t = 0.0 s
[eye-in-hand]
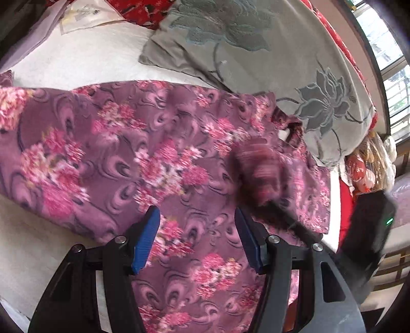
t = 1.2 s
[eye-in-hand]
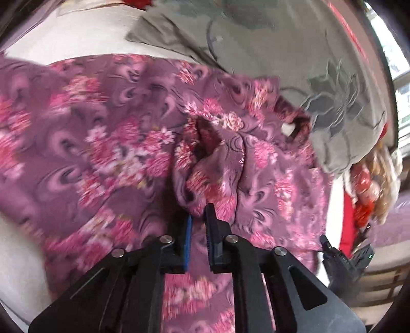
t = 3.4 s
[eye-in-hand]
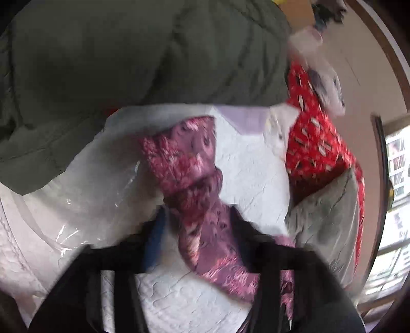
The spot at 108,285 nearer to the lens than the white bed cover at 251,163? yes
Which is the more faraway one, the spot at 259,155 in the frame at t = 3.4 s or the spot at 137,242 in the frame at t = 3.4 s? the spot at 259,155 in the frame at t = 3.4 s
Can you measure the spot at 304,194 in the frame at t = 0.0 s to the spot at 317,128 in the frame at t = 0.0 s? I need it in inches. 7.5 in
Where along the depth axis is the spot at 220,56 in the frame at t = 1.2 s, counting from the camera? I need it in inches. 6.7 in
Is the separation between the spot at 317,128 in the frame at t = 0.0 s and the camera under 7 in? no
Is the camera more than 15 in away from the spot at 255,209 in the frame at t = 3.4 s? no
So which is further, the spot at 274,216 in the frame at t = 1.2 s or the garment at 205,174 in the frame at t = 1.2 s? the spot at 274,216 in the frame at t = 1.2 s
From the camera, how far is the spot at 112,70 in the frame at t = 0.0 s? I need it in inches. 6.7 in
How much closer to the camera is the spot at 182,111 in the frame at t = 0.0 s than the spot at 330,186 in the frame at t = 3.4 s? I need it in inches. 7.6 in
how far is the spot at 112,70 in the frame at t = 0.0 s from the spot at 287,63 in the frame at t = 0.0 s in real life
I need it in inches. 11.2 in
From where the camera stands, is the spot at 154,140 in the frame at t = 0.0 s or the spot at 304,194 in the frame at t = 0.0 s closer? the spot at 154,140 in the frame at t = 0.0 s
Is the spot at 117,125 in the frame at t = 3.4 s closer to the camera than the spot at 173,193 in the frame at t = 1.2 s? no
